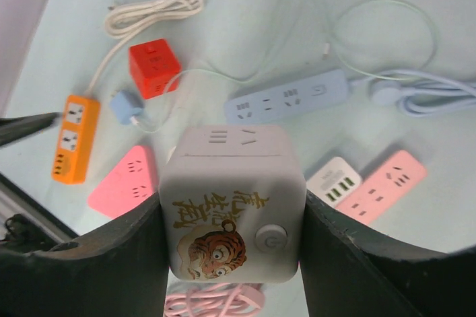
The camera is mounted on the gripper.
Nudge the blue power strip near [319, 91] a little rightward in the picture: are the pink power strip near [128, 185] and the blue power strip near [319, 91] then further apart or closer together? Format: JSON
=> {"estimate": "further apart"}
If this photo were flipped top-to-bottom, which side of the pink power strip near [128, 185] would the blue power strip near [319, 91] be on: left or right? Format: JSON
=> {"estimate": "right"}
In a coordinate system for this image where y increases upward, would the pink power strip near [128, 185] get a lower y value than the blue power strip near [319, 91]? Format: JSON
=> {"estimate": "yes"}
